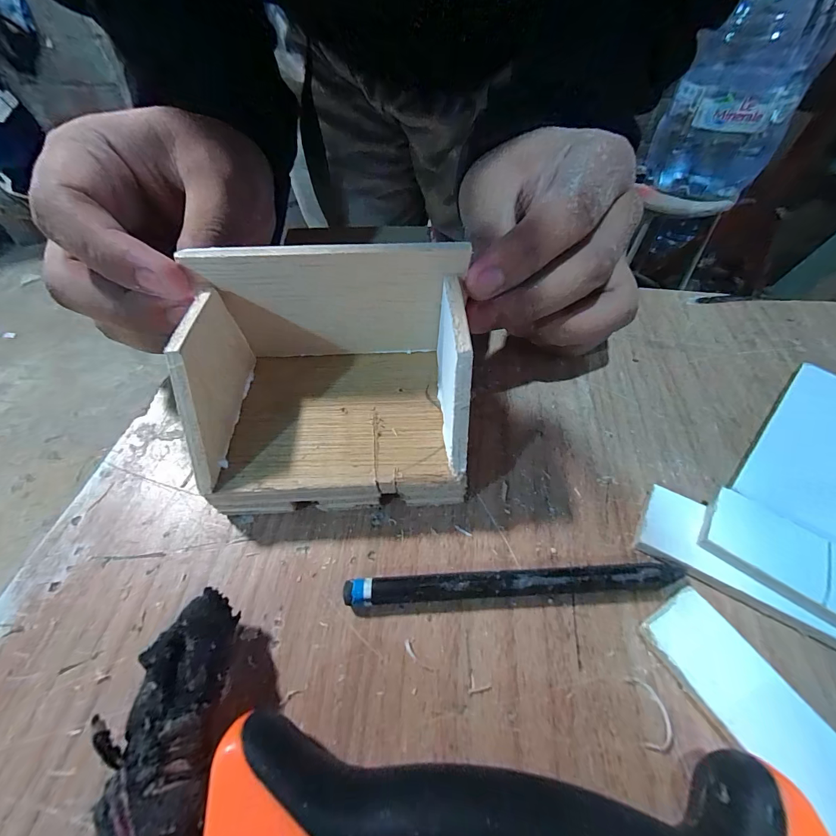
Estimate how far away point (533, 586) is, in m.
0.105
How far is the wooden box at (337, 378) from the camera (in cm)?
11.5
